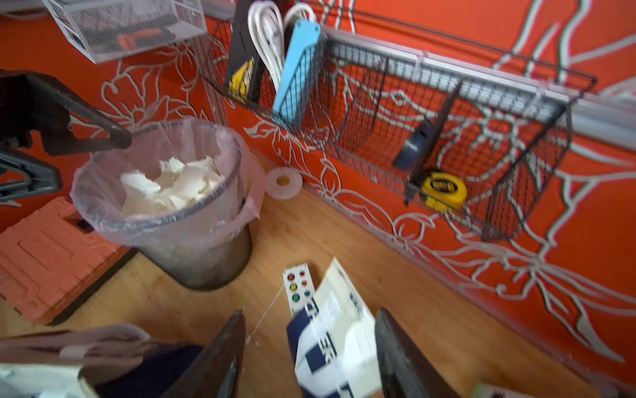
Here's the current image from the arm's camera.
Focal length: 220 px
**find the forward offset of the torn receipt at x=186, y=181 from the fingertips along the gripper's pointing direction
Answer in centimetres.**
29.7

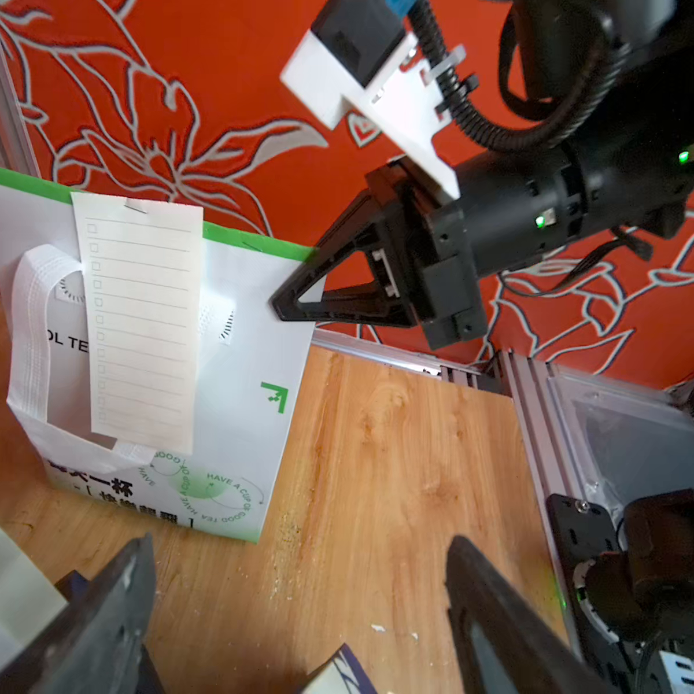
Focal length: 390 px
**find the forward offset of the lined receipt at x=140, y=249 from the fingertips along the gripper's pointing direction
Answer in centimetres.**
15.4

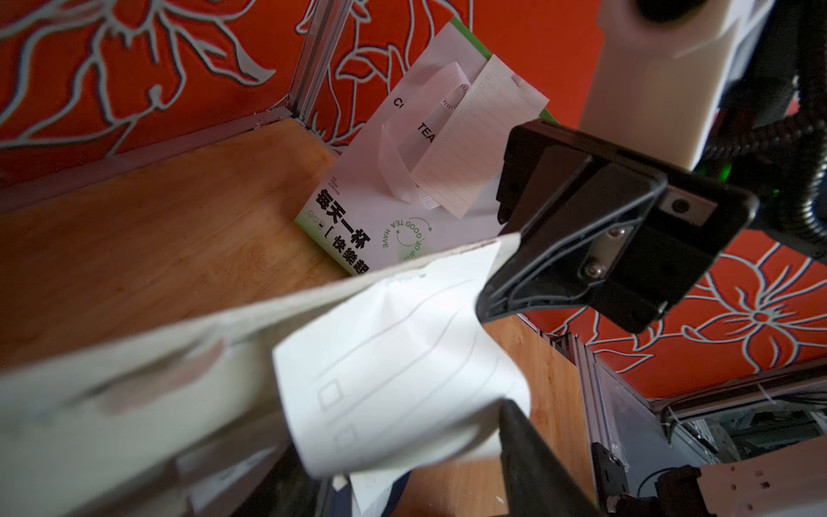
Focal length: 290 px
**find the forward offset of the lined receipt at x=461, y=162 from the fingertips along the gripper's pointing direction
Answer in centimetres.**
24.1

